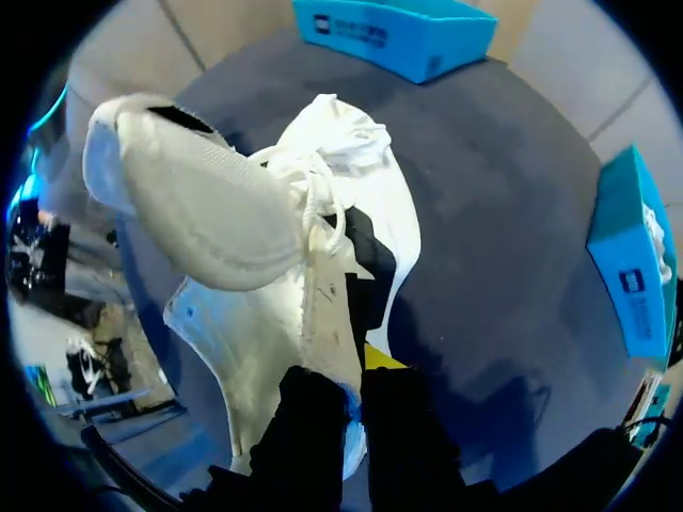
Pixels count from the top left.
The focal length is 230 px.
Looking at pixel (488, 193) and pixel (356, 96), the one further back is pixel (356, 96).
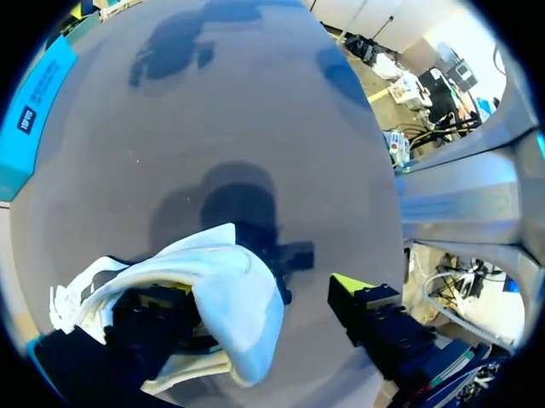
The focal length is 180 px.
Looking at pixel (178, 246) and pixel (418, 271), the one further back is pixel (418, 271).
